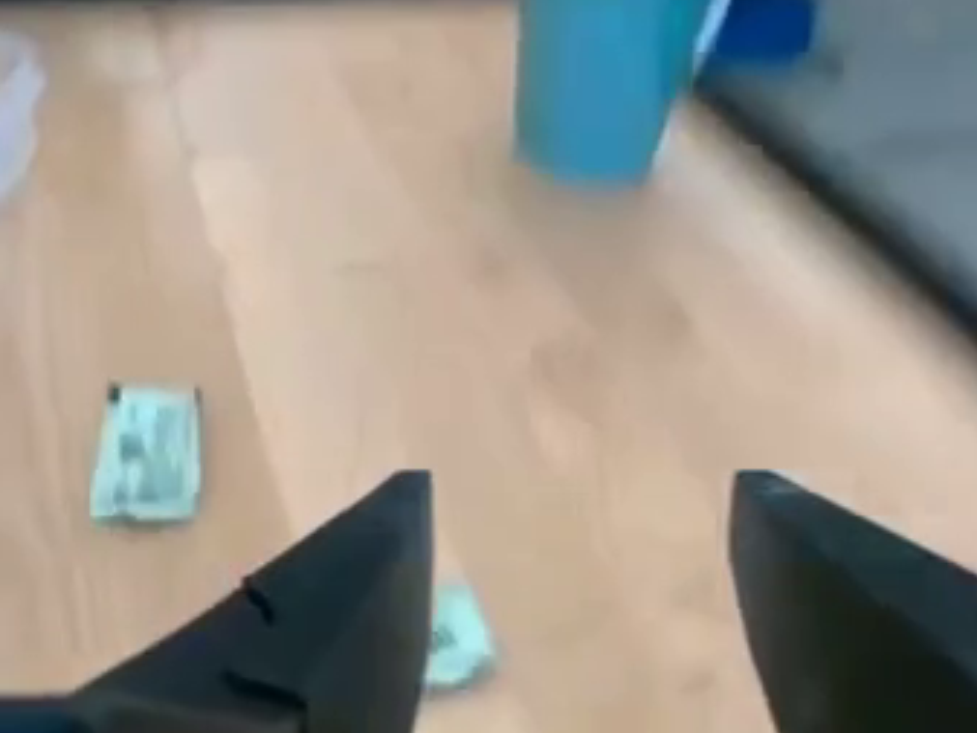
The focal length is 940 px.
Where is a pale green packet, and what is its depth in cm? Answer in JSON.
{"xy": [146, 482], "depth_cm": 29.9}
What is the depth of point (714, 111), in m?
0.563
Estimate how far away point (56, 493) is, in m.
0.293
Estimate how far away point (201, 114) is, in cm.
48.8
